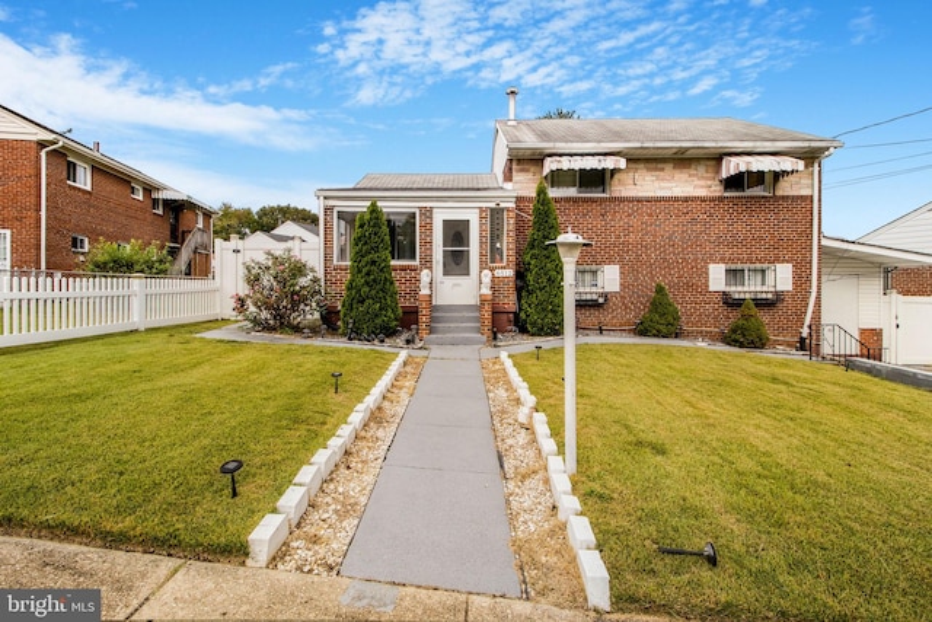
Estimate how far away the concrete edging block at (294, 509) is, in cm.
318.0
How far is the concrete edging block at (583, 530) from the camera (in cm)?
290.2
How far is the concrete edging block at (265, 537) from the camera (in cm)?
271.5
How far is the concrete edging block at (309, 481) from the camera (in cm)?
355.1
